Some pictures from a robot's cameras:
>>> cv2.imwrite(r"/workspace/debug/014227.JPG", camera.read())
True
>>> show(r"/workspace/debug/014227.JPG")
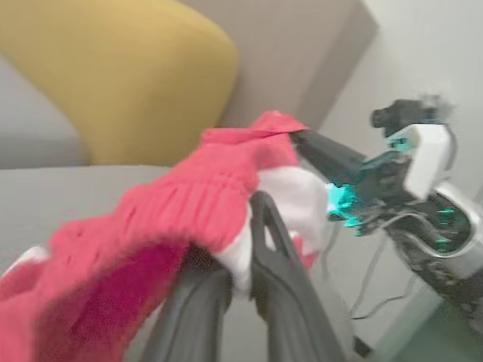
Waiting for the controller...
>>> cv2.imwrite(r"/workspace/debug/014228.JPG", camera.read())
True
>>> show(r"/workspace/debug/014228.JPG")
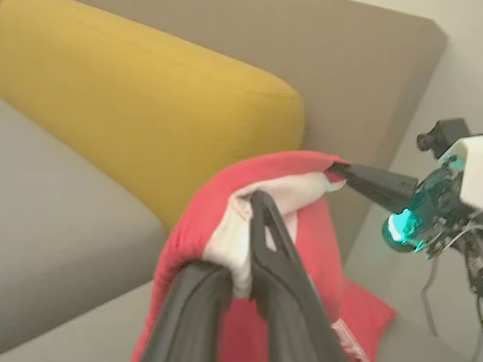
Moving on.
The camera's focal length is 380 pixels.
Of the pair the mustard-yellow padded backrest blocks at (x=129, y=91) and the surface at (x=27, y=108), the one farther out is the surface at (x=27, y=108).
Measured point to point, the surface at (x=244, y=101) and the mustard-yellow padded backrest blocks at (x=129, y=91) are 312 mm apart.
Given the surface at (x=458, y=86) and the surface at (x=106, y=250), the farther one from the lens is the surface at (x=458, y=86).
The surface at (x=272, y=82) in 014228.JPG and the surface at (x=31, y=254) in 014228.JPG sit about 584 mm from each other.
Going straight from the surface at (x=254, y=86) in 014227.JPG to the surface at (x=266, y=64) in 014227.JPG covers 67 mm.
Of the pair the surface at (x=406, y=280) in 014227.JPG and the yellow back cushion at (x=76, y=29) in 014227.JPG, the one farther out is the surface at (x=406, y=280) in 014227.JPG.
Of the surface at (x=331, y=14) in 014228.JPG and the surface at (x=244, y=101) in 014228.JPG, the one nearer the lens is the surface at (x=244, y=101) in 014228.JPG.
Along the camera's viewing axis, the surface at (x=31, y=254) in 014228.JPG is 588 mm out.
